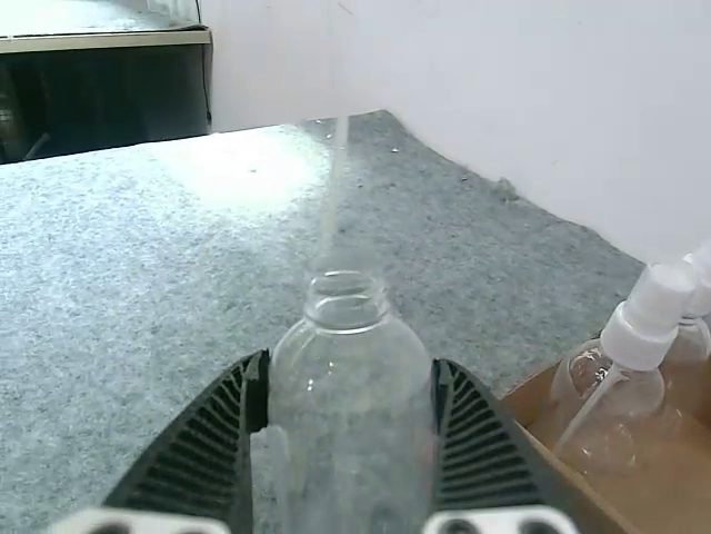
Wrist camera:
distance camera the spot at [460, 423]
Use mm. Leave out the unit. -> 103
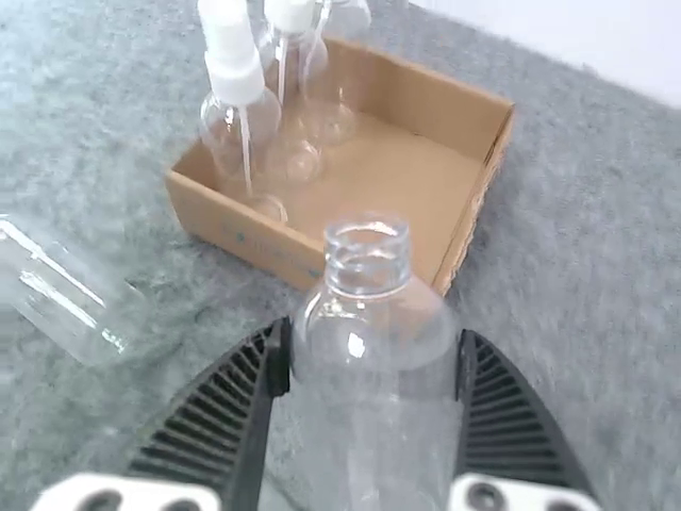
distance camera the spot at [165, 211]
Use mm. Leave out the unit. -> 328
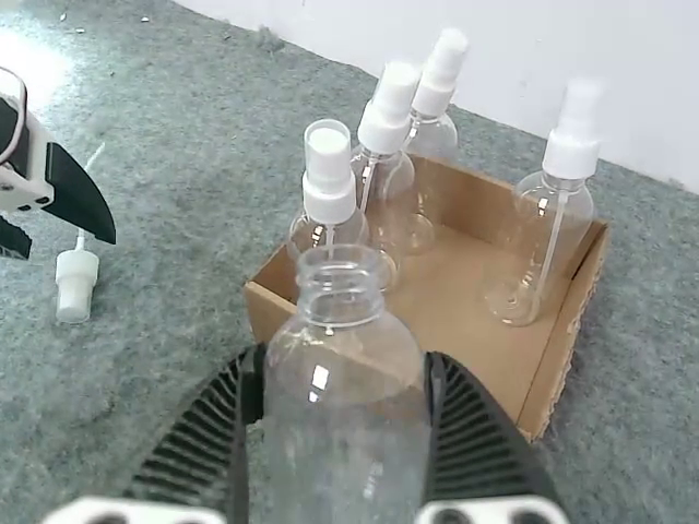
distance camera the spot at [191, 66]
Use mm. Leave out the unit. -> 549
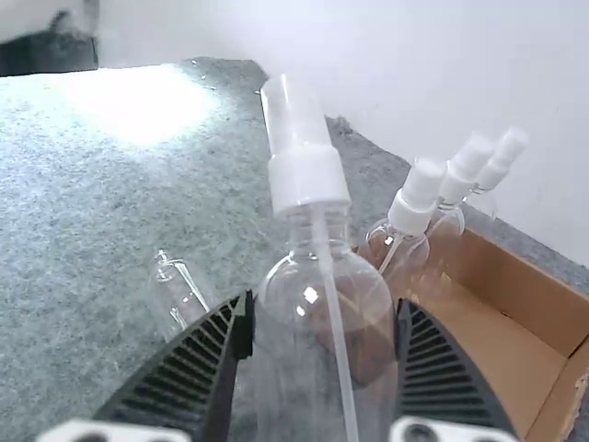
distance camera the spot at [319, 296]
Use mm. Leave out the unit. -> 117
